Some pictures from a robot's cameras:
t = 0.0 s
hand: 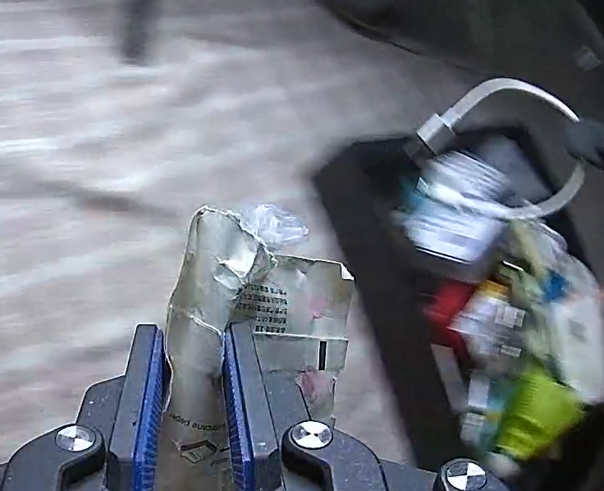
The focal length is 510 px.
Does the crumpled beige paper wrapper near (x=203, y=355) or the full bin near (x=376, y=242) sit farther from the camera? the full bin
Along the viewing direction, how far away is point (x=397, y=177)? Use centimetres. 40.9 cm
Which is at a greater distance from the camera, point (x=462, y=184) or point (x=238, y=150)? point (x=462, y=184)
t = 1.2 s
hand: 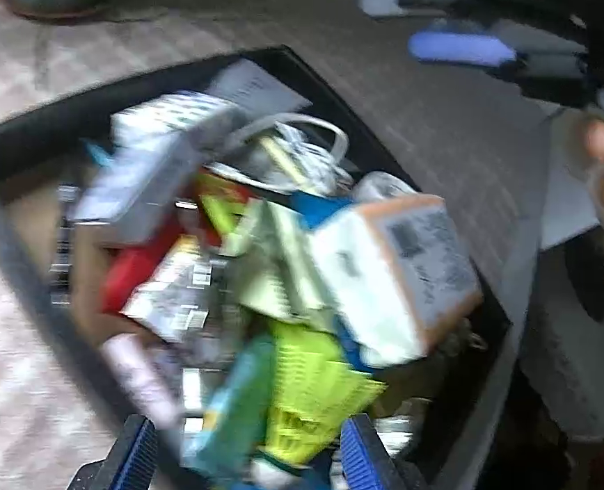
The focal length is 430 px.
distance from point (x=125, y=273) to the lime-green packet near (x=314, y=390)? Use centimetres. 12.1 cm
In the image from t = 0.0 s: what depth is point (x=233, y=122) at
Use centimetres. 35.3 cm
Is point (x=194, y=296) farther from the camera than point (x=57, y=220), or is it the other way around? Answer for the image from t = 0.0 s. point (x=57, y=220)
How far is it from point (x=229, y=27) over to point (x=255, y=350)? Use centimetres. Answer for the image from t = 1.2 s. 42.5 cm
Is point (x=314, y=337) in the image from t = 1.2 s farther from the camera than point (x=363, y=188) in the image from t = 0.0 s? no
